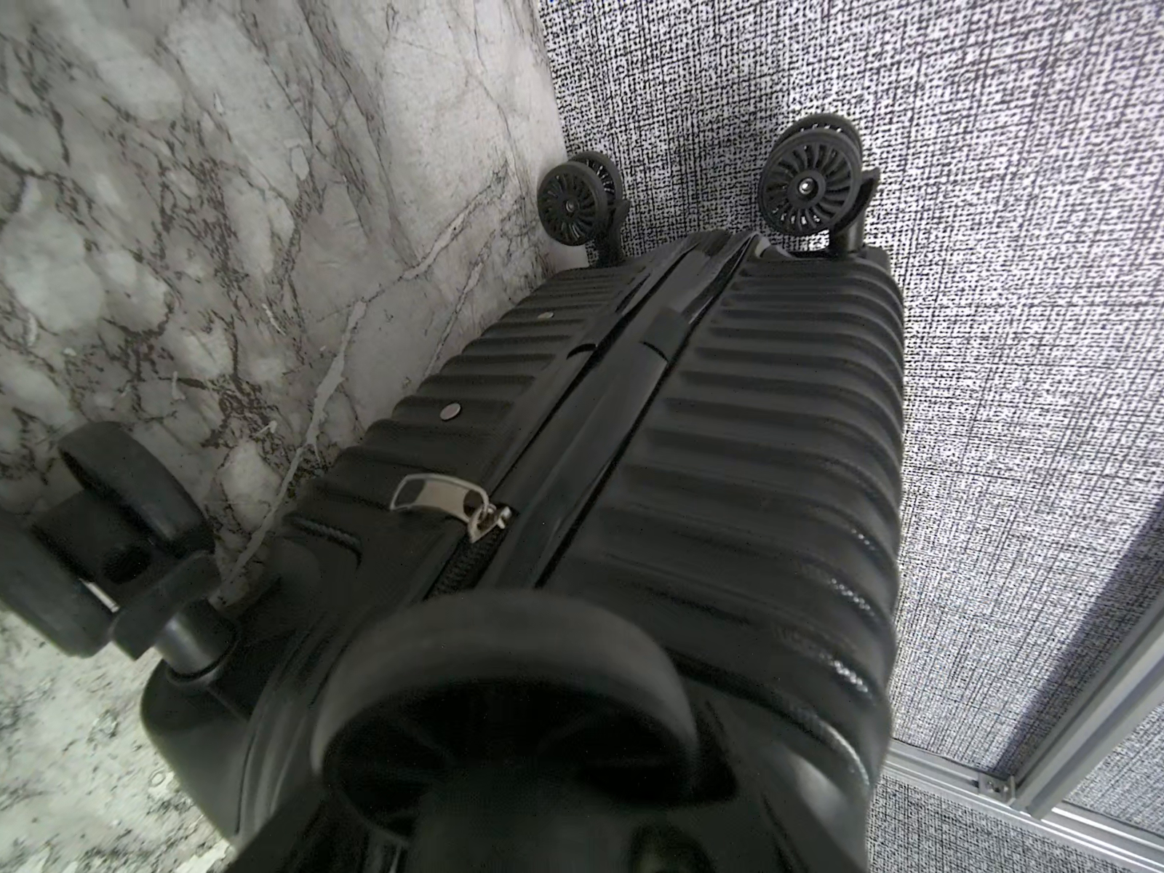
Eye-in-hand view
the wheel at 575,210_width: 5 centimeters
